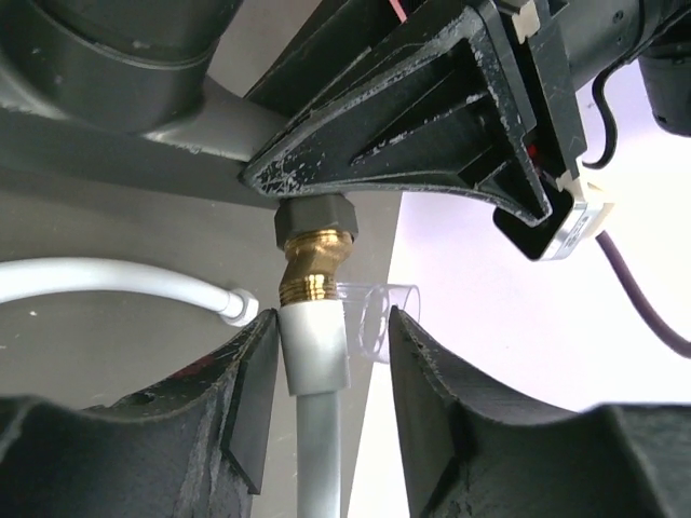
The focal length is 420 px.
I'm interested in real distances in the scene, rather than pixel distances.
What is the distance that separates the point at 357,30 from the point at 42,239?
0.487 ft

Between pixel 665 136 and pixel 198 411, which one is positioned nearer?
pixel 198 411

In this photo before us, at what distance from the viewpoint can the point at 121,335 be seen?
210mm

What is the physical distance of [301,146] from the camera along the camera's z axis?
0.432 ft

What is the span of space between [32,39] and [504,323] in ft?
2.041

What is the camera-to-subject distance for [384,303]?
403 millimetres

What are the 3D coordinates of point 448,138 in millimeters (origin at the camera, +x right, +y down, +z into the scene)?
(36, -43, 148)

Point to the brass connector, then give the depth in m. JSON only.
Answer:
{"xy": [313, 264], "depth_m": 0.143}

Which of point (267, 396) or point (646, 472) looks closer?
point (646, 472)

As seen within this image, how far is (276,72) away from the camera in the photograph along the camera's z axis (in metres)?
0.154

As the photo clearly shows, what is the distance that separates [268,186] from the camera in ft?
0.452

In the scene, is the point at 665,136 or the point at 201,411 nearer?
the point at 201,411

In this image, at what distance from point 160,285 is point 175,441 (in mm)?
165

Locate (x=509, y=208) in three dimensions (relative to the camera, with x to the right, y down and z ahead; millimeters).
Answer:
(65, -21, 167)

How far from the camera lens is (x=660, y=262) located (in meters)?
0.570

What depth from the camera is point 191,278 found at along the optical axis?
23.4 cm

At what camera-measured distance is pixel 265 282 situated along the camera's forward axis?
12.95 inches

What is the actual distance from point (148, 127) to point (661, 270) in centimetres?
66.2
